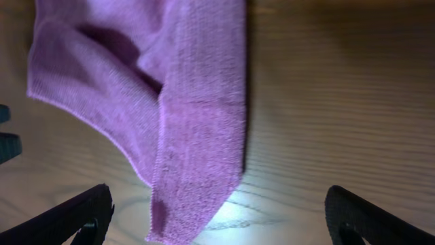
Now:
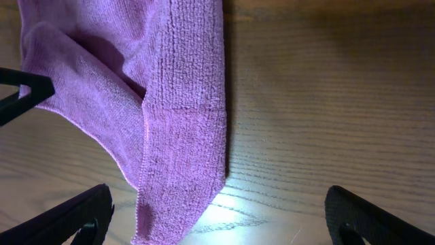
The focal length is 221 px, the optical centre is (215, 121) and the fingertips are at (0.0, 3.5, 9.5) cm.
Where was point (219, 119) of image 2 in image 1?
[239, 113]
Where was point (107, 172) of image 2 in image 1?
[119, 167]
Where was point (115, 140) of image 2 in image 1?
[128, 136]
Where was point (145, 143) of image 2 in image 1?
[160, 139]
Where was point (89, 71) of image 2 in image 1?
[101, 65]
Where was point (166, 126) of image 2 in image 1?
[183, 120]
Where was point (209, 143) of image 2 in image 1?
[227, 139]
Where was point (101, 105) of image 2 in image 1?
[114, 100]
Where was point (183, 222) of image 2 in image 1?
[198, 219]
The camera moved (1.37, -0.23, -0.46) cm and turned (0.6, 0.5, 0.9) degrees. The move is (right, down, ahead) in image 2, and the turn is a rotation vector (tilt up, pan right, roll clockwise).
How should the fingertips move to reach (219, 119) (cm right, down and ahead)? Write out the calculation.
Same point in image 1: (239, 113)
Lens distortion: small
With the camera's turn undone = (239, 113) rotated by (-0.6, -0.5, -0.9) degrees = (237, 115)
Disparity in x = 237 - 219 = 18 px
Pixels from centre = 237 - 215 = 22 px
Depth = (focal length * move right - pixels from centre * move ahead) / disparity = (221 * 1.37 - 22 * (-0.46)) / 18 = (302.77 - (-10.12)) / 18 = 312.89 / 18 = 17.4 cm
Right of the camera = (x - centre x) * depth / focal length = (219 - 215) * 17.4 / 221 = 0.3 cm
Down from the camera = (y - centre y) * depth / focal length = (119 - 121) * 17.4 / 221 = -0.2 cm
Offset = (right, down, depth) - fingertips = (0.3, -0.2, 17.4) - (0.0, 3.5, 9.5) = (0.3, -3.7, 7.9) cm
Between the fingers? no
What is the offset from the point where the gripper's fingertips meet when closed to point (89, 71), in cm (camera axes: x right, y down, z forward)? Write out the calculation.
Same point in image 1: (101, 65)
Lens distortion: small
With the camera's turn undone = (101, 65) rotated by (-0.6, -0.5, -0.9) degrees = (98, 69)
Disparity in x = 98 - 89 = 9 px, too small to triangulate
Depth by eye ~ 20.6 cm
Right of the camera ~ -11.9 cm
Down from the camera ~ -4.7 cm
Offset = (right, down, depth) - fingertips = (-11.9, -4.7, 20.6) - (0.0, 3.5, 9.5) = (-11.9, -8.2, 11.1) cm
Between the fingers? no
